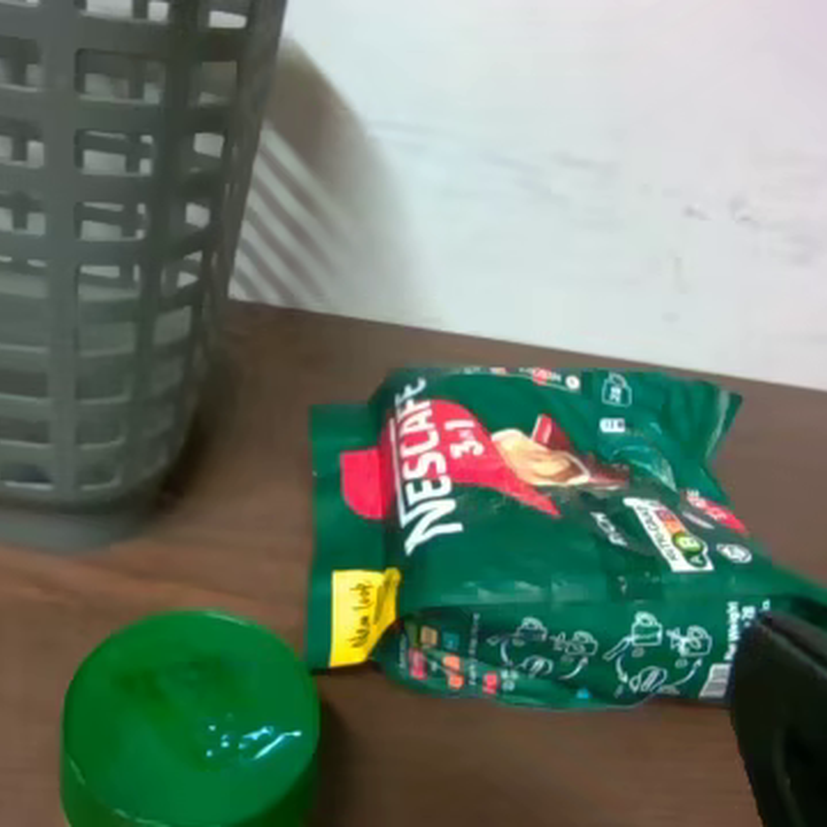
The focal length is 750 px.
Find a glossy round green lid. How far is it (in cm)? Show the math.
Position in the image: (189, 733)
Opposite edges: (65, 719), (318, 719)
Apparent span = 318 − 65 = 253 px
Real span ≈ 6.3 cm
Distance from the camera = focal length × real span ÷ apparent span = 750 × 6.3 ÷ 253 = 18.7 cm
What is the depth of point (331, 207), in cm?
58.6
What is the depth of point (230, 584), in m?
0.344
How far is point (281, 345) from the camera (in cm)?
56.7
